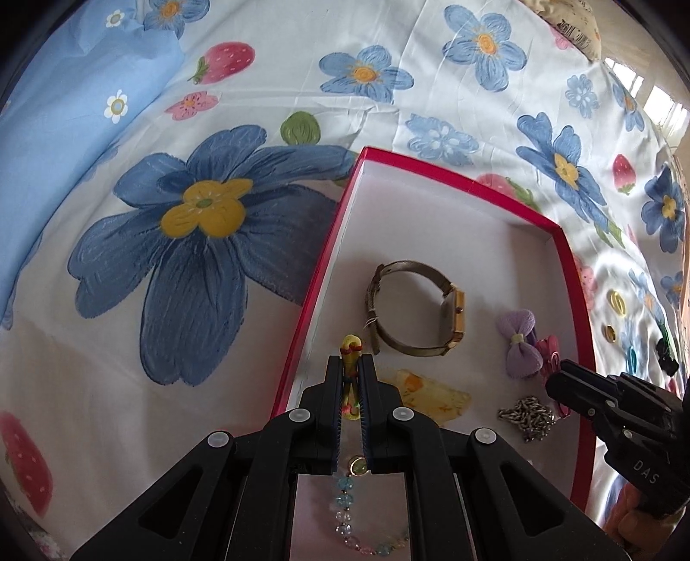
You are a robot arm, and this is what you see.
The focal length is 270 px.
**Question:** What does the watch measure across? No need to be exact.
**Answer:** The watch: about 55 mm.

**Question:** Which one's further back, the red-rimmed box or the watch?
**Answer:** Probably the red-rimmed box.

